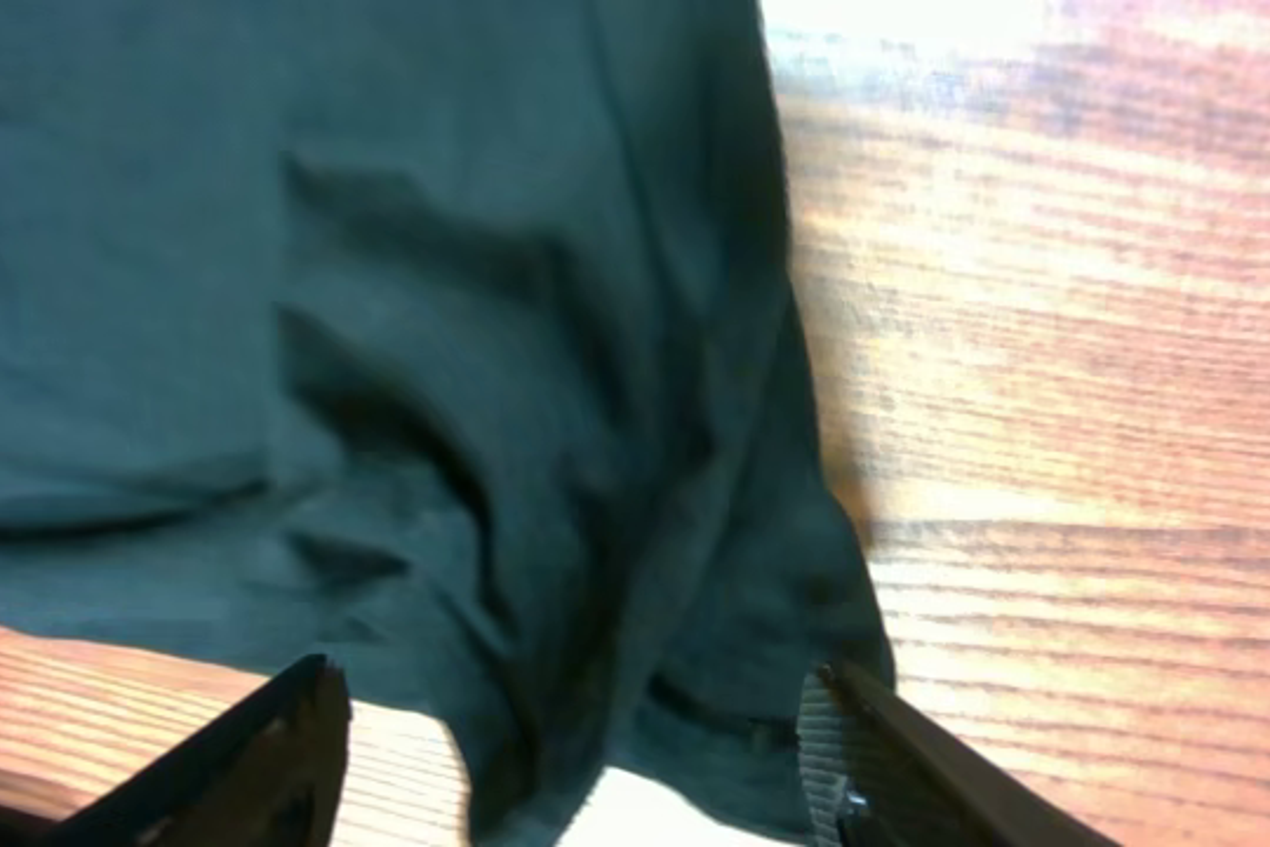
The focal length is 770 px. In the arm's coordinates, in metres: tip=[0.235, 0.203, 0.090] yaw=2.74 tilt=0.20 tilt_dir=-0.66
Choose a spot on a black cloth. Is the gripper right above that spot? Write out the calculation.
Black cloth: at (321, 365)
Spot straight below the gripper: (650, 426)
Gap right in the image ≈ -0.083 m
Gap up in the image ≈ 0.009 m
Image right, in the arm's axes = (cos(yaw), sin(yaw)) = (cos(2.74), sin(2.74)) = (-0.920, 0.391)
Image up, in the arm's axes = (-sin(yaw), cos(yaw)) = (-0.391, -0.920)
Move = gap right × image right + gap up × image up = -0.083 × (-0.920, 0.391) + 0.009 × (-0.391, -0.920) = (0.073, -0.041) m
Goal = tip + move = (0.235, 0.203) + (0.073, -0.041) = (0.308, 0.162) m
Distance to move = √(0.073² + (-0.041)²) = 0.084 m
Lined up (within 0.02 m)? 0.084 ≥ 0.02, so no
